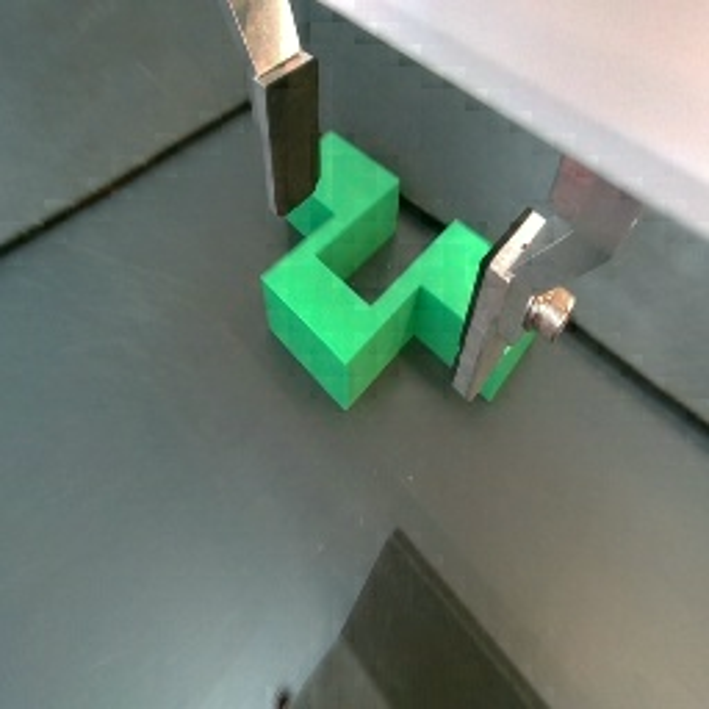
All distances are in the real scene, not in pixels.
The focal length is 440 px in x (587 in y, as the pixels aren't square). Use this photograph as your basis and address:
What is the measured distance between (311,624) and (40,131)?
28.5 centimetres

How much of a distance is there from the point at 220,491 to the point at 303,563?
1.85 inches

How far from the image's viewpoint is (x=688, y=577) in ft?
0.598

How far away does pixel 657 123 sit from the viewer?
0.056 meters

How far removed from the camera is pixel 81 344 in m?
0.241

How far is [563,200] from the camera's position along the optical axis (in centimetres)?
9.4

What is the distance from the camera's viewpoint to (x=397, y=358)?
237 mm

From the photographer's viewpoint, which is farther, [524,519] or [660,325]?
[660,325]

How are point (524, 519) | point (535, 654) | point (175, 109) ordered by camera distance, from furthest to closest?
point (175, 109)
point (524, 519)
point (535, 654)

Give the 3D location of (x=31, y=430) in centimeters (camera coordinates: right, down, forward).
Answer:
(-15.7, 2.7, 21.5)

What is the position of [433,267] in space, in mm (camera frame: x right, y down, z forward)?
(46, -36, 227)

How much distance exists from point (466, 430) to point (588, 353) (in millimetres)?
84

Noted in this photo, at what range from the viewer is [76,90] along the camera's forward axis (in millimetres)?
288

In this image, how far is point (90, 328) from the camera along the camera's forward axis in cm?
24.7

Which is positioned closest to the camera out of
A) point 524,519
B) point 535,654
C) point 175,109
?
point 535,654

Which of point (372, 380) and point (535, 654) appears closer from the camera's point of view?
point (535, 654)

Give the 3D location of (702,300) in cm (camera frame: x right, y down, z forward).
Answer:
(17.5, -2.1, 21.1)

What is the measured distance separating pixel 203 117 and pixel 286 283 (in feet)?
0.586

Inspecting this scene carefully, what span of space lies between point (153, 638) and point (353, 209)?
186 millimetres

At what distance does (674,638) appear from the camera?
6.74 inches

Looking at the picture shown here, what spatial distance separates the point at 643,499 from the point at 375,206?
17.7cm

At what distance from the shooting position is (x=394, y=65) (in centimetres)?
29.9

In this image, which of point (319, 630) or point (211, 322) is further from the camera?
point (211, 322)
